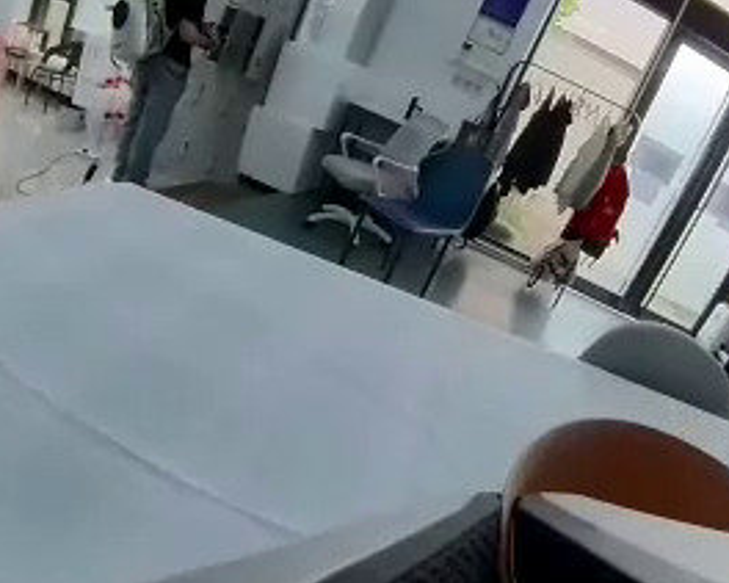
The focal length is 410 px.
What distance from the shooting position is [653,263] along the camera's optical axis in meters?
2.967

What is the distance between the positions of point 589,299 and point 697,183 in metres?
1.391

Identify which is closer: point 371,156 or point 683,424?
point 683,424

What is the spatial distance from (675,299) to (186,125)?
4323 mm

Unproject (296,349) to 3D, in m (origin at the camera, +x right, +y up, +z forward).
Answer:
(-0.054, -0.045, 0.337)

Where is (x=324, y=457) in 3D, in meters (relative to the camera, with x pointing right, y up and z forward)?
(-0.028, -0.100, 0.253)

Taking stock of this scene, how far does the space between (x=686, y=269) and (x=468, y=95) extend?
2.412 meters

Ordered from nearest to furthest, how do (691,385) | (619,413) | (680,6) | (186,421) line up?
(186,421), (619,413), (691,385), (680,6)

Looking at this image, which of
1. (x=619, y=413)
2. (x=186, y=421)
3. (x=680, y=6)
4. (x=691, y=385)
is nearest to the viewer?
(x=186, y=421)

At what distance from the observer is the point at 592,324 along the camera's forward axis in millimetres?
2734

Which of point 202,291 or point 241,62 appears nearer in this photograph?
point 202,291

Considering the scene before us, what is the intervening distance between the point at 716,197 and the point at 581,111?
57.30 inches

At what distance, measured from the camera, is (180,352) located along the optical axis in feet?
0.981

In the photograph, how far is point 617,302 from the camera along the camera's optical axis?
3170 millimetres

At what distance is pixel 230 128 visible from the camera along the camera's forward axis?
9.956 feet

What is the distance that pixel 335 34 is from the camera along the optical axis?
8.828 feet

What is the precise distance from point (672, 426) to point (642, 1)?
11.634 feet

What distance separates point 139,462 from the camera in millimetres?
218

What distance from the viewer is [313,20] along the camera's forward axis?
270.9cm

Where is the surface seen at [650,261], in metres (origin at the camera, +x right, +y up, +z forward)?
(2.393, 0.269, 2.967)

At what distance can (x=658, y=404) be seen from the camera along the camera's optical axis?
1.321 ft

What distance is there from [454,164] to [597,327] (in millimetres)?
1683

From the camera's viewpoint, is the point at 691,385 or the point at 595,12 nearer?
the point at 691,385
